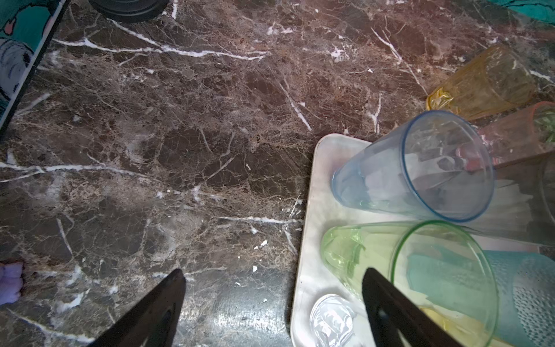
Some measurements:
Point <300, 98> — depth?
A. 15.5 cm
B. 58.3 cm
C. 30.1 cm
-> C
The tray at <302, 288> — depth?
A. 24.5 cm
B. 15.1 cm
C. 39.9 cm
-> A
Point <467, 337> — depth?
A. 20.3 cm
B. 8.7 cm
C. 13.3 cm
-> C
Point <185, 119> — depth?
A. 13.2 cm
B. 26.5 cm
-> B
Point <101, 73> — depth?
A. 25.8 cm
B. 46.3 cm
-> A
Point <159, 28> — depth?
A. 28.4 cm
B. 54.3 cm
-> A
